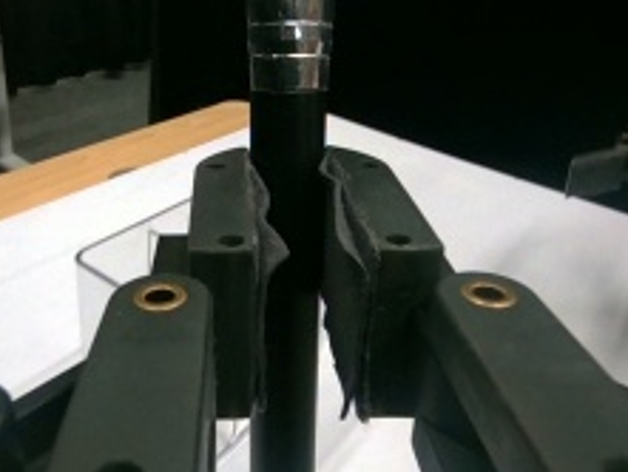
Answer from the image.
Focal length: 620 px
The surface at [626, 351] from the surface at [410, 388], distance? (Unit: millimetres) 377
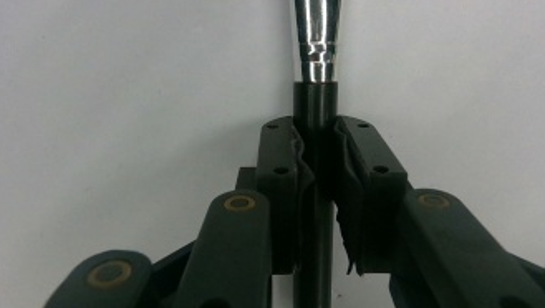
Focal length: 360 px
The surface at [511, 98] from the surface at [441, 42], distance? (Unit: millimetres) 31
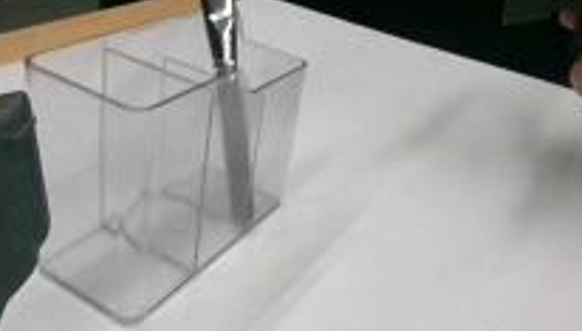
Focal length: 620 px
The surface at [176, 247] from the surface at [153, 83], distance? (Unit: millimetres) 84
